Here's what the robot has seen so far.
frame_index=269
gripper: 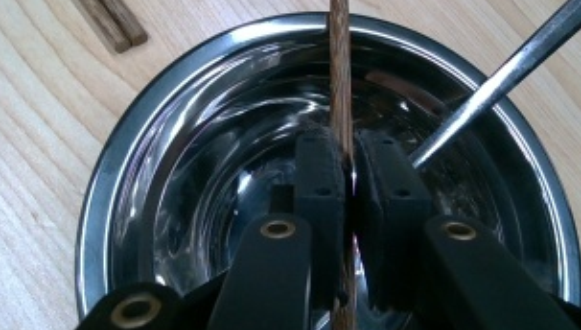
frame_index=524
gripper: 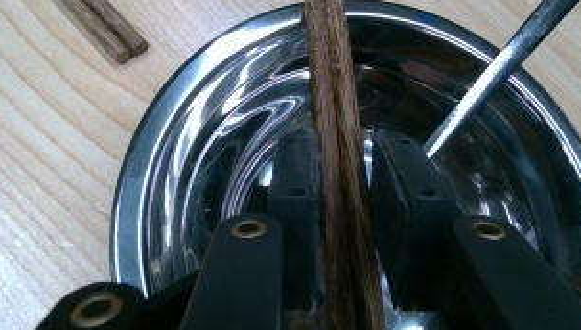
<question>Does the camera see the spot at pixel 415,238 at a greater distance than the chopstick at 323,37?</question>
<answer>No.</answer>
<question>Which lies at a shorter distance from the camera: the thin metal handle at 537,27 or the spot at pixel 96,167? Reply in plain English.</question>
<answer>The nearer one is the thin metal handle at 537,27.</answer>
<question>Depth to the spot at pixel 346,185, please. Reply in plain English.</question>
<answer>The depth is 9.1 cm.</answer>
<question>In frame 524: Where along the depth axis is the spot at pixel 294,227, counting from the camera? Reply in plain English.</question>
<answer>Estimated at 7.6 cm.</answer>
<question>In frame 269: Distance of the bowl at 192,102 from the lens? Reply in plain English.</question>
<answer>Maybe 11.9 cm.</answer>
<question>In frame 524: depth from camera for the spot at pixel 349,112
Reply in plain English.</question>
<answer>It's 9.6 cm away.</answer>
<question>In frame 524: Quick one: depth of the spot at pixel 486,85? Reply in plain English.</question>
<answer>It's about 12.9 cm away.</answer>
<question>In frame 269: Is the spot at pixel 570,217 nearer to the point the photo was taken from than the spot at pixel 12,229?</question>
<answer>Yes.</answer>
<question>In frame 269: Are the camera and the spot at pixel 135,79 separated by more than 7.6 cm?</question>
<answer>Yes.</answer>
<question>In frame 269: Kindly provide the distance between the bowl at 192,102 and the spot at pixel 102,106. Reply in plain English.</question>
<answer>I'd say 6.4 cm.</answer>
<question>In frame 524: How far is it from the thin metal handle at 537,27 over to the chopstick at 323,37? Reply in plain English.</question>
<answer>That's roughly 7.1 cm.</answer>
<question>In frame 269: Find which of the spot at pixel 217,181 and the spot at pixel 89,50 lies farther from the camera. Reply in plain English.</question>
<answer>The spot at pixel 89,50.</answer>
